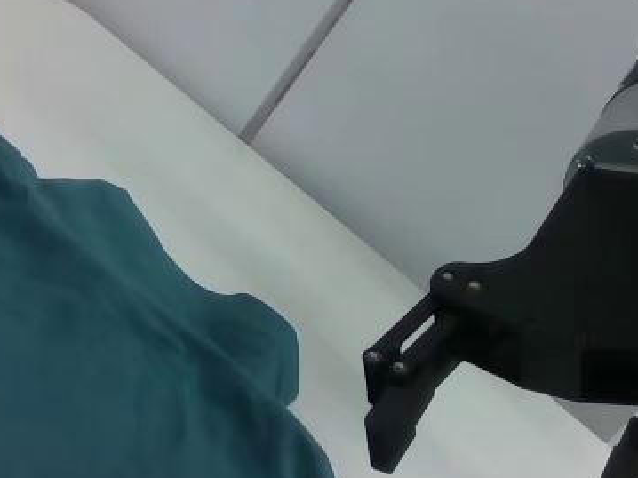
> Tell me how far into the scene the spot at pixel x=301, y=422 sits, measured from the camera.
Around 48.3cm.
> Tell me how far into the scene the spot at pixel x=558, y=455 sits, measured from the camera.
Around 72.1cm.
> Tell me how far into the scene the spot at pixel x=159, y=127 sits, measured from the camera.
Around 75.4cm.
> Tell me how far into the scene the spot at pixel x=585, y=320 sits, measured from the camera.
Around 34.3cm.
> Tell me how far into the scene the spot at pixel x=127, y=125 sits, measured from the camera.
Around 71.5cm.
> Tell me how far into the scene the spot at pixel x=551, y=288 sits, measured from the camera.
Around 35.7cm.
